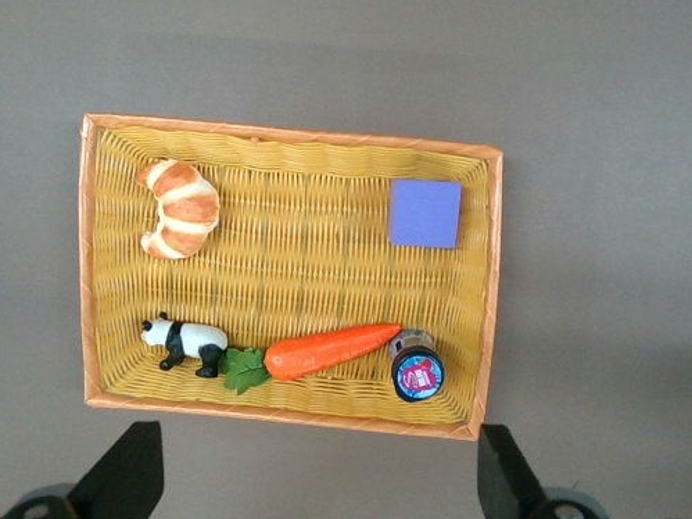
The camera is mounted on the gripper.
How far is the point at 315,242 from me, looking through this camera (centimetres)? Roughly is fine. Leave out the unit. 57
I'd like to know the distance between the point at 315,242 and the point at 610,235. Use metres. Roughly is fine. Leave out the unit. 0.31
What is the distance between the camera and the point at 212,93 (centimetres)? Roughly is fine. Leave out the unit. 56
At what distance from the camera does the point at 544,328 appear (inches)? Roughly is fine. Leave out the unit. 23
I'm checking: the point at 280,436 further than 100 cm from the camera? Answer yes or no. No.
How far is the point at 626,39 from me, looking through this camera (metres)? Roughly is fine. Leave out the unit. 0.54
